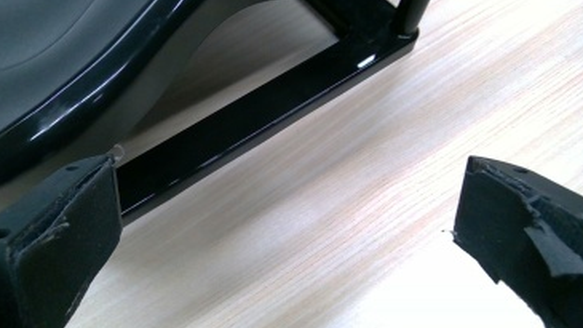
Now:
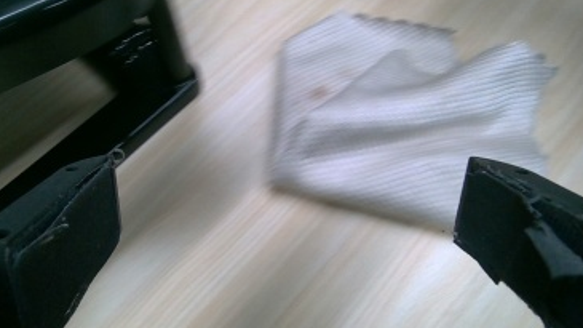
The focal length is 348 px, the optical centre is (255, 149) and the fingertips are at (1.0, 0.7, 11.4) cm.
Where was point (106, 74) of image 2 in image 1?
[330, 20]
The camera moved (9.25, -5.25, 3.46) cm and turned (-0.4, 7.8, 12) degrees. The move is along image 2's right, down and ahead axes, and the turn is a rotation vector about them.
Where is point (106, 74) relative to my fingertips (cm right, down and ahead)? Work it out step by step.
Same point in image 1: (330, 20)
Lens distortion: small
Without the rotation = (330, 20) rotated by (0.4, -7.8, -12) degrees = (254, 11)
Parallax in x = 254 - 106 = 148 px
Pixels from centre = 254 - 255 = -1 px
Depth = (focal length · move right - pixels from centre · move ahead) / parallax = (348 · 9.25 - (-1) · 3.46) / 148 = (3219 - (-3.46)) / 148 = 3222.46 / 148 = 21.8 cm
Right of the camera = (x - centre x) · depth / focal length = (106 - 255) · 21.8 / 348 = -9.3 cm
Down from the camera = (y - centre y) · depth / focal length = (74 - 149) · 21.8 / 348 = -4.7 cm
Offset = (right, down, depth) - fingertips = (-9.3, -4.7, 21.8) - (1.0, 0.7, 11.4) = (-10.3, -5.4, 10.4) cm
Between the fingers? no
